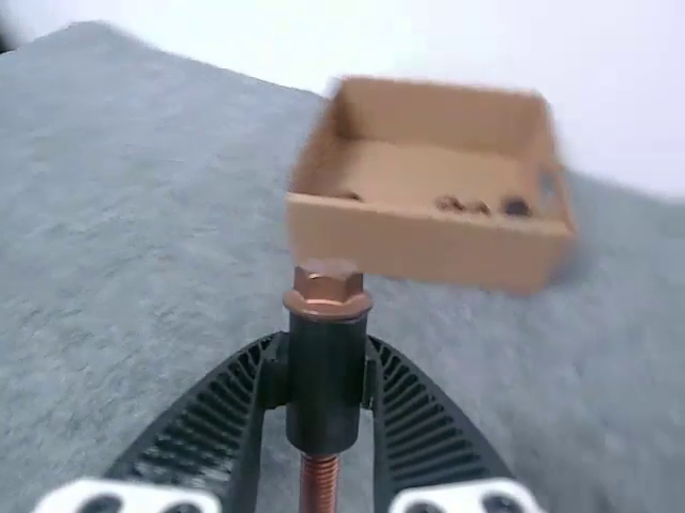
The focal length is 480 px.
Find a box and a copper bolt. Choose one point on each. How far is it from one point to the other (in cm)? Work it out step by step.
Box: at (412, 170), depth ≈ 45.4 cm
Copper bolt: at (317, 470), depth ≈ 12.9 cm
Difference across the image ≈ 15.3 cm
Depth difference = 45.4 − 12.9 = 32.5 cm
Distance = √(difference across the image² + depth difference²) = √(15.3² + 32.5²) = 35.9 cm
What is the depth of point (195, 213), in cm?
40.8
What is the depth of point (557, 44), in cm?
40.9
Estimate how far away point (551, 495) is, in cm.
26.1
